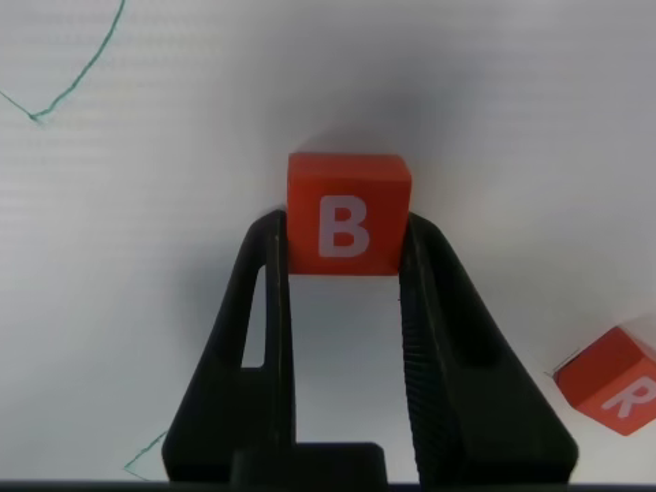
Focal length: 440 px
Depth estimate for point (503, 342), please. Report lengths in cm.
It's 8.5 centimetres away.

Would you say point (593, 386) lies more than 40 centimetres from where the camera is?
No

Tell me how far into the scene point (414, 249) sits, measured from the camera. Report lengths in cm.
That's 10.5 centimetres.

